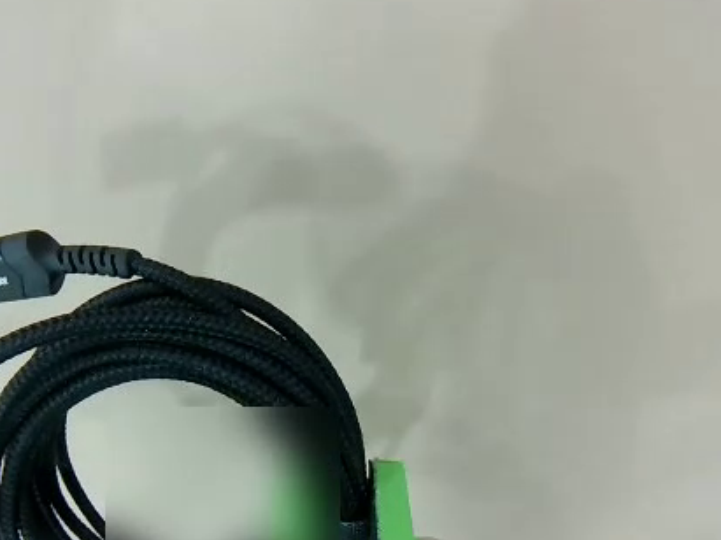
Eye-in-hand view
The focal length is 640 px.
the surface at 81,55 to the surface at 530,235 straight line	16.2 cm
camera range to the surface at 546,11	18.2 cm
camera range to the surface at 483,55	18.7 cm
the surface at 81,55 depth value	19.8 cm
straight-line distance the surface at 483,55 to the surface at 449,465	13.7 cm
distance camera to the surface at 665,56	18.1 cm
